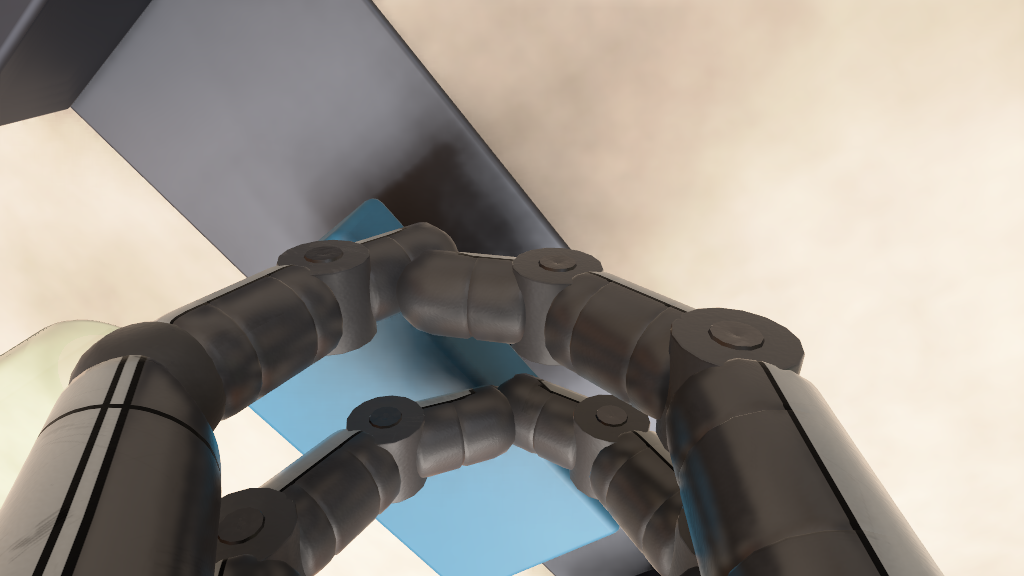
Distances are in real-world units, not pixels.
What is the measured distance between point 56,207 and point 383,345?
5.98 inches

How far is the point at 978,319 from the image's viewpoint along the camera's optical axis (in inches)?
7.18

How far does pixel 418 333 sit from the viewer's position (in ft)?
0.453

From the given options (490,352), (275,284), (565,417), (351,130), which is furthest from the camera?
(351,130)

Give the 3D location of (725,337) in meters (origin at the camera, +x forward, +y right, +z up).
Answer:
(0.080, 0.029, -0.007)

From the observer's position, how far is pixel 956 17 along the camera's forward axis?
147mm

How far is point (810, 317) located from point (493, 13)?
0.135 m

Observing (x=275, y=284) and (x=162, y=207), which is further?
(x=162, y=207)

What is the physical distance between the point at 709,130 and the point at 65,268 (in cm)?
23.2

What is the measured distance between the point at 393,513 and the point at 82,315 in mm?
156

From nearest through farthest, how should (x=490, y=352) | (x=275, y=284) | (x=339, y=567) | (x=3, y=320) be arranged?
1. (x=275, y=284)
2. (x=490, y=352)
3. (x=3, y=320)
4. (x=339, y=567)

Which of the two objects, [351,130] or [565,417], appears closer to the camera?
[565,417]

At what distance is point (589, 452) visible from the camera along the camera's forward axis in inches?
4.75

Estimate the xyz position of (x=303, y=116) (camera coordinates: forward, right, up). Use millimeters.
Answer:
(178, -63, 52)

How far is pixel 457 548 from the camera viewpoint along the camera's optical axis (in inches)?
6.76

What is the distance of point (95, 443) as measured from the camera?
5.8cm

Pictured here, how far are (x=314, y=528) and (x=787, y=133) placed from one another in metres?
0.153

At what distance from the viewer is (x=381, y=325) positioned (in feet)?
0.454

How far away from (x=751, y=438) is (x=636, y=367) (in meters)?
0.024

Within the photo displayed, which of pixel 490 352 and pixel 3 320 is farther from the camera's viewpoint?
pixel 3 320

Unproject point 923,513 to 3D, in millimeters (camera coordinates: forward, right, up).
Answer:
(220, 154, -84)

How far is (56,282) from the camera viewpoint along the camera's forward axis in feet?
0.733

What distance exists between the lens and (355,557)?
0.909 feet
